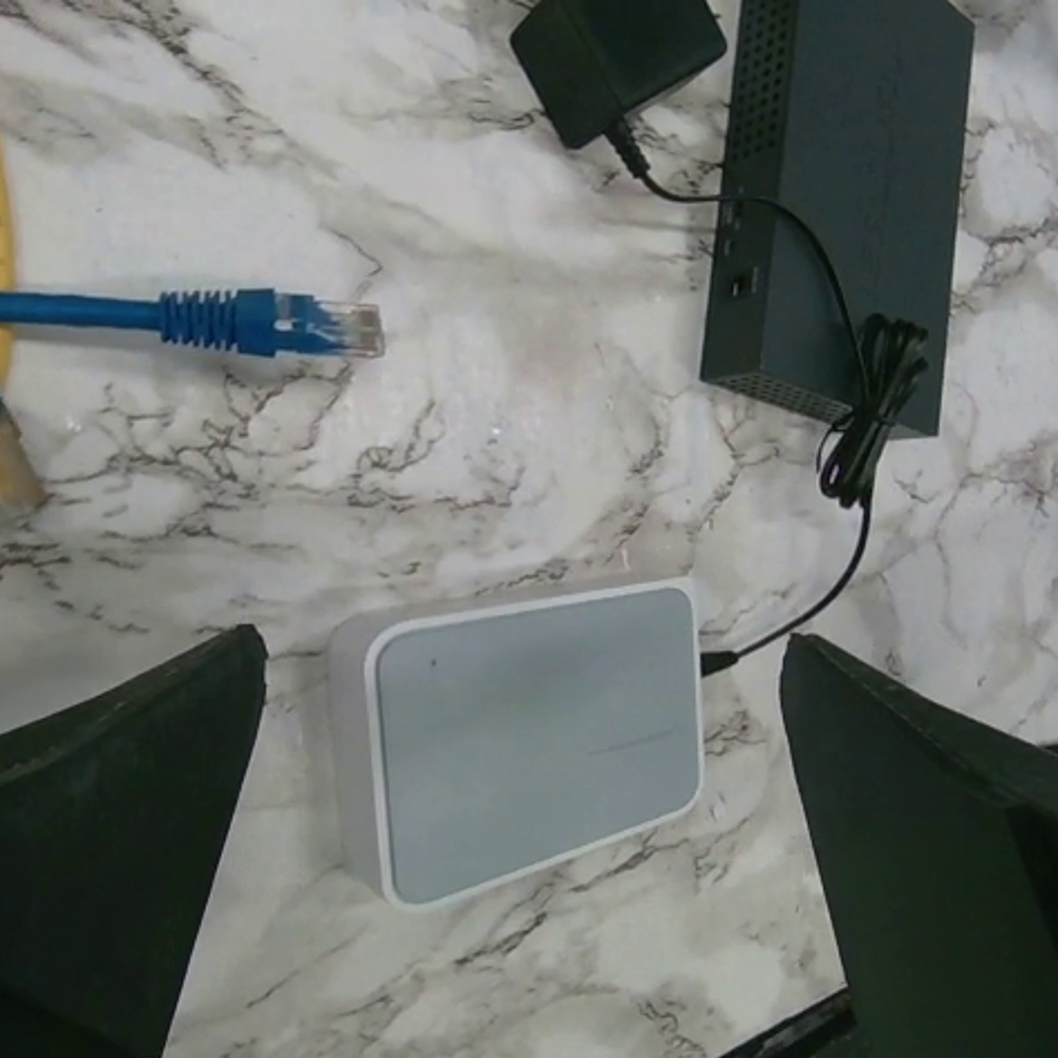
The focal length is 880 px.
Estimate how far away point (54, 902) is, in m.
0.089
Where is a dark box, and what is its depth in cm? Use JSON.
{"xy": [833, 202], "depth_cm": 28.0}
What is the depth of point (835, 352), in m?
0.283
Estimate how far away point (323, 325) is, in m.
0.176
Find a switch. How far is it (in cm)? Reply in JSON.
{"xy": [531, 737], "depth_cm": 22.0}
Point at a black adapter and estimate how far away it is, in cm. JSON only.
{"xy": [622, 59], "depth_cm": 22.7}
